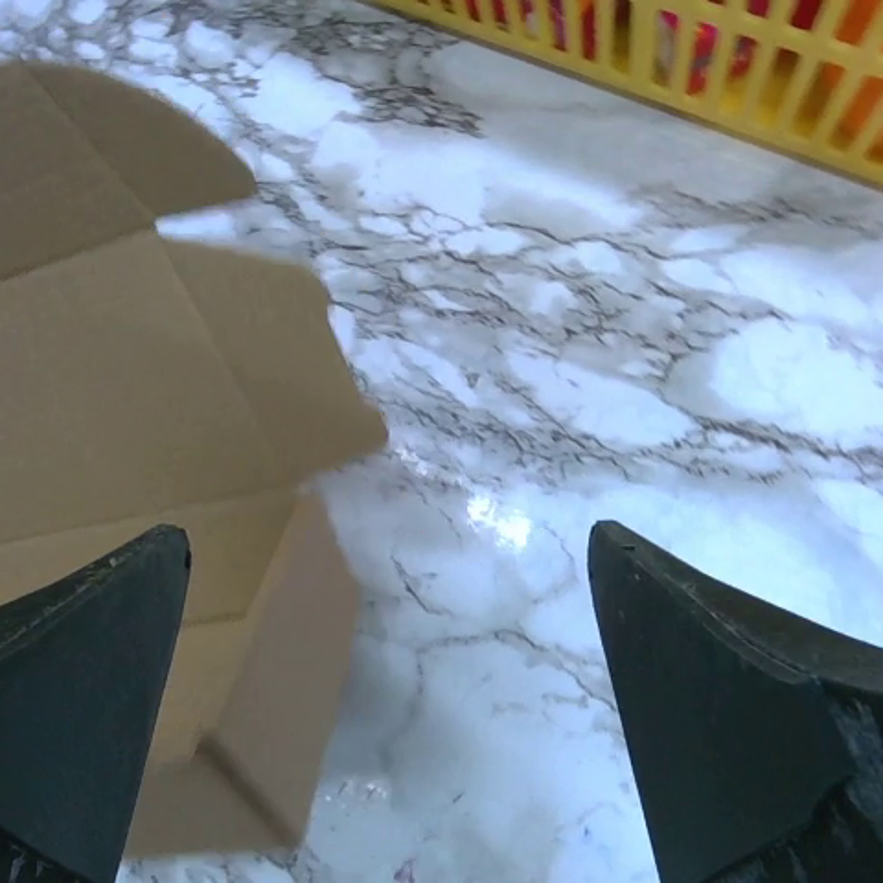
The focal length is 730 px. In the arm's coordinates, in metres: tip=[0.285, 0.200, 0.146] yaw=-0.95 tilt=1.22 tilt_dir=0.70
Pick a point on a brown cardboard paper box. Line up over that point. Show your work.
Brown cardboard paper box: pixel (54, 381)
Spot straight below the gripper: (473, 610)
Gap right in the image ≈ -0.112 m
Gap up in the image ≈ 0.062 m
Image right, in the arm's axes = (cos(yaw), sin(yaw)) = (cos(-0.95), sin(-0.95)) = (0.582, -0.813)
Image up, in the arm's axes = (-sin(yaw), cos(yaw)) = (0.813, 0.582)
Move = gap right · image right + gap up · image up = -0.112 · (0.582, -0.813) + 0.062 · (0.813, 0.582) = (-0.015, 0.127) m
Target = tip + move = (0.285, 0.200) + (-0.015, 0.127) = (0.270, 0.327) m
Length of the move = √((-0.015)² + 0.127²) = 0.128 m
Lined up to begin with (within 0.02 m)? 0.128 ≥ 0.02, so no
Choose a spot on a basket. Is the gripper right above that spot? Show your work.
Basket: pixel (876, 91)
Spot straight below the gripper: (473, 610)
Gap right in the image ≈ 0.149 m
Gap up in the image ≈ 0.154 m
Image right, in the arm's axes = (cos(yaw), sin(yaw)) = (cos(-0.95), sin(-0.95)) = (0.582, -0.813)
Image up, in the arm's axes = (-sin(yaw), cos(yaw)) = (0.813, 0.582)
Move = gap right · image right + gap up · image up = 0.149 · (0.582, -0.813) + 0.154 · (0.813, 0.582) = (0.212, -0.032) m
Target = tip + move = (0.285, 0.200) + (0.212, -0.032) = (0.497, 0.168) m
Length of the move = √(0.212² + (-0.032)²) = 0.214 m
Lined up (within 0.02 m)? 0.214 ≥ 0.02, so no
